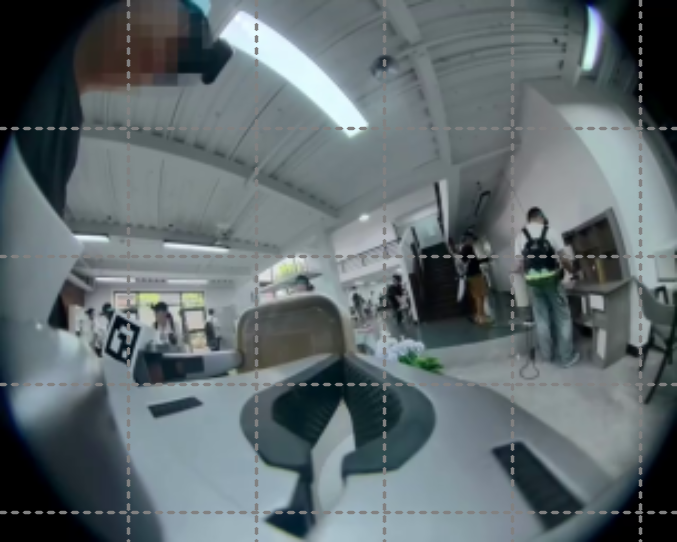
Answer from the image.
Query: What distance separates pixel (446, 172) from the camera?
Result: Depth: 192 centimetres.
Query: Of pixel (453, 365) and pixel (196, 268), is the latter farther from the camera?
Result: yes
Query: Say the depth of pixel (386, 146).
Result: Depth: 171 centimetres.
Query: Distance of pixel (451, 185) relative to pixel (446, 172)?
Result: Straight line: 42 centimetres.
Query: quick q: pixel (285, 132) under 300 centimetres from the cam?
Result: yes
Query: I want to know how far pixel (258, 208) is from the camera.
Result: I'd estimate 241 centimetres.
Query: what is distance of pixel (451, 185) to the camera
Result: 223 centimetres.
